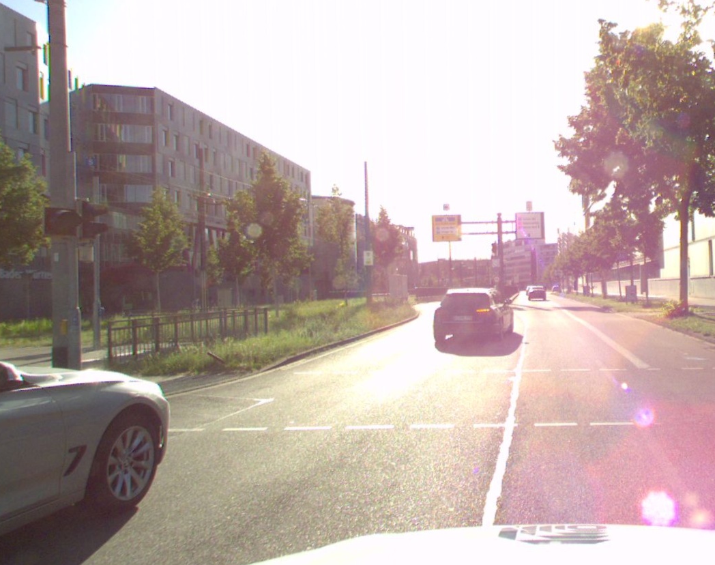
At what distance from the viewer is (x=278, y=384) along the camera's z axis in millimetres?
11454

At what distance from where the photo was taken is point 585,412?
7719 millimetres

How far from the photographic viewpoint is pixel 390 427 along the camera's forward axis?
7599 millimetres

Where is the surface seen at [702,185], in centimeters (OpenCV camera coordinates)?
(1178, -331, 2061)

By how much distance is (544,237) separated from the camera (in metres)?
54.2

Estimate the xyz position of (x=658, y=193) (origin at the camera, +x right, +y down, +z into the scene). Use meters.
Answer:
(9.95, -2.93, 20.31)

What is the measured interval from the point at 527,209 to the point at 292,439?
50.7 m

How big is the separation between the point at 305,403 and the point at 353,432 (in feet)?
7.47

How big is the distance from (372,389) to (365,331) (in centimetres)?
1097

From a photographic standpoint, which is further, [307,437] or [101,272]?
[101,272]

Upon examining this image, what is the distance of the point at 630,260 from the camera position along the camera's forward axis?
41.5 m

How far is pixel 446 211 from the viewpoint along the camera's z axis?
186ft

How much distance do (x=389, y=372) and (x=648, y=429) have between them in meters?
6.27

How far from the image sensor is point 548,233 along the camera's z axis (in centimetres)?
5407

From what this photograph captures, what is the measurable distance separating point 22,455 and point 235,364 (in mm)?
9213

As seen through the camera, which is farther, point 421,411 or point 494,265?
point 494,265

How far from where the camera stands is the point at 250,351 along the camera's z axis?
47.4ft

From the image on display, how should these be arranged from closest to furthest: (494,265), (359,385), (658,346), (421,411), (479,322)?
(421,411)
(359,385)
(658,346)
(479,322)
(494,265)

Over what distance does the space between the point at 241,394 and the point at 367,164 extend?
33513mm

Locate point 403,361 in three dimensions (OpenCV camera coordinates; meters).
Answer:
(1.05, 1.62, 13.94)

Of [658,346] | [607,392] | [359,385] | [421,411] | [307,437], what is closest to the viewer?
[307,437]

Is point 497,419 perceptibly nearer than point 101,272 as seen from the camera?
Yes

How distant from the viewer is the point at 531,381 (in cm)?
1046
